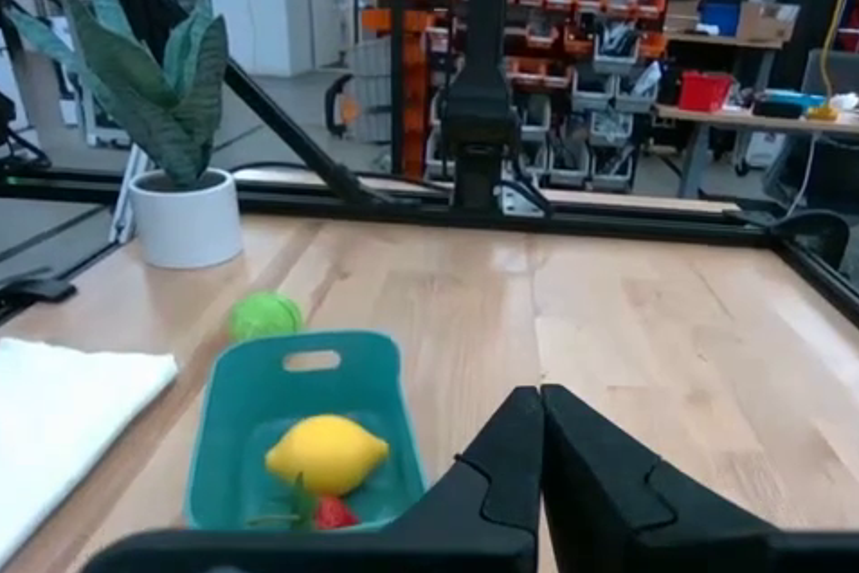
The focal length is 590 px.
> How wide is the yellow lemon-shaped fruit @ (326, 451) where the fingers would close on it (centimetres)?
Maybe 4.8 centimetres.
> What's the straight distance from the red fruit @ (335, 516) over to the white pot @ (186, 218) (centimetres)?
Straight line: 38.2 centimetres.
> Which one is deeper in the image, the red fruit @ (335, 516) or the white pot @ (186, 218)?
The white pot, it's more distant.
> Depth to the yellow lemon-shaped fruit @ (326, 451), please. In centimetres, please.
Looks like 30.3 centimetres.
